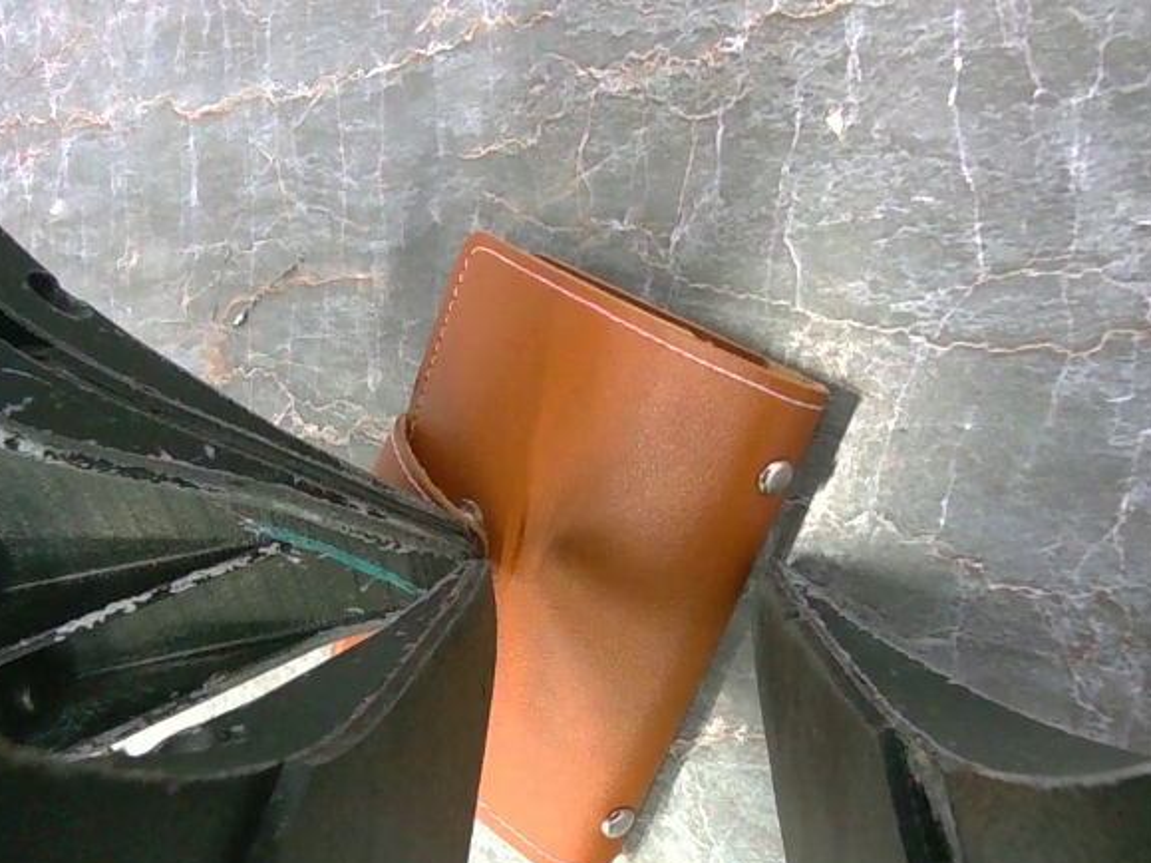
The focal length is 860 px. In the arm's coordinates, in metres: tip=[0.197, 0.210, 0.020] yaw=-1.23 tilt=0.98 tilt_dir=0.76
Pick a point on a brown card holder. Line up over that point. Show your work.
Brown card holder: at (605, 432)
Where the gripper would land: (632, 575)
Offset right in the picture: about -0.004 m
Offset up in the picture: about 0.025 m
Picture right, in the arm's axes = (cos(yaw), sin(yaw)) = (cos(-1.23), sin(-1.23)) = (0.334, -0.942)
Picture up, in the arm's axes = (-sin(yaw), cos(yaw)) = (0.942, 0.334)
Move = offset right * picture right + offset up * picture up = -0.004 * (0.334, -0.942) + 0.025 * (0.942, 0.334) = (0.022, 0.012) m
New position = tip + move = (0.197, 0.210) + (0.022, 0.012) = (0.219, 0.222) m
Length of the move = sqrt(0.022^2 + 0.012^2) = 0.025 m
Lined up already (within 0.02 m)? 0.025 >= 0.02, so no
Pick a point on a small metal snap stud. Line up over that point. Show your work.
Small metal snap stud: at (776, 476)
Where the gripper would land: (632, 575)
Offset right in the picture: about 0.025 m
Offset up in the picture: about 0.018 m
Picture right, in the arm's axes = (cos(yaw), sin(yaw)) = (cos(-1.23), sin(-1.23)) = (0.334, -0.942)
Picture up, in the arm's axes = (-sin(yaw), cos(yaw)) = (0.942, 0.334)
Move = offset right * picture right + offset up * picture up = 0.025 * (0.334, -0.942) + 0.018 * (0.942, 0.334) = (0.025, -0.018) m
New position = tip + move = (0.197, 0.210) + (0.025, -0.018) = (0.222, 0.192) m
Length of the move = sqrt(0.025^2 + (-0.018)^2) = 0.031 m
Lined up already (within 0.02 m)? 0.031 >= 0.02, so no
